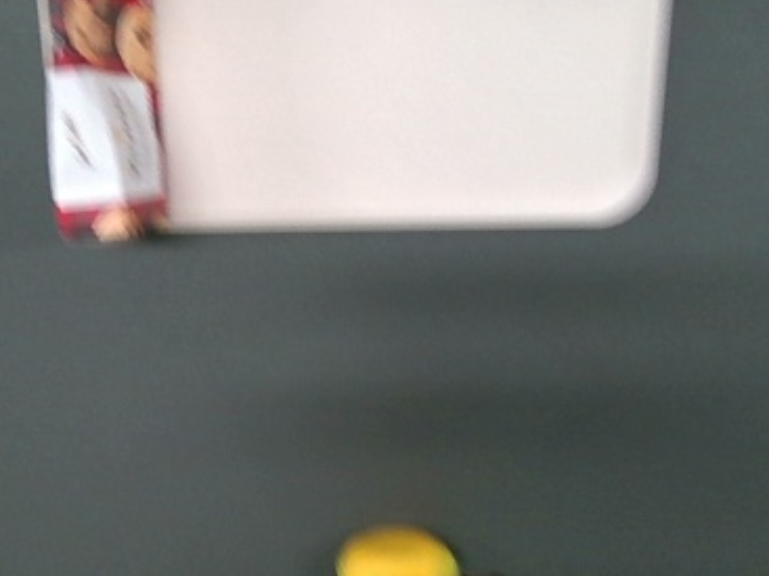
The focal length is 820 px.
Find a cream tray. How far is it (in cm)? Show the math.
Pixel: (420, 15)
Edges: (158, 18), (667, 18)
Size in pixels = 667 − 158 = 509 px
Actual size ≈ 30.9 cm
Distance = focal length × actual size ÷ size in pixels = 820 × 30.9 ÷ 509 = 49.8 cm
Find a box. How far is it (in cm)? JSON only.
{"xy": [101, 38], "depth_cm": 46.2}
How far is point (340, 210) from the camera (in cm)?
53.2
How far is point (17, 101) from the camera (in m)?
0.53
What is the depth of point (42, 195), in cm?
55.0
